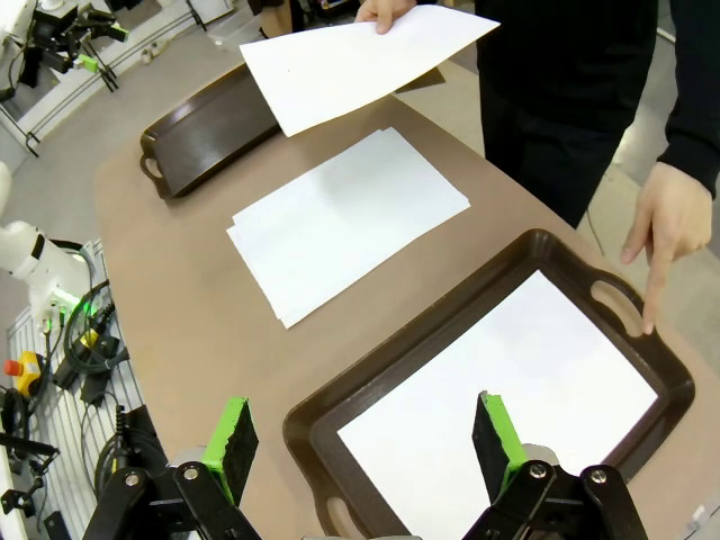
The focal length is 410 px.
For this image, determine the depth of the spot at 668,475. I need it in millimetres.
314
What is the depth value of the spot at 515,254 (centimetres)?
45.8
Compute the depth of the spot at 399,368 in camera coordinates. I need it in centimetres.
44.0
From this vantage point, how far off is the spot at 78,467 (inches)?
24.3
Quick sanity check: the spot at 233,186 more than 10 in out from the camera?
Yes
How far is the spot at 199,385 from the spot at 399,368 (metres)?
0.262
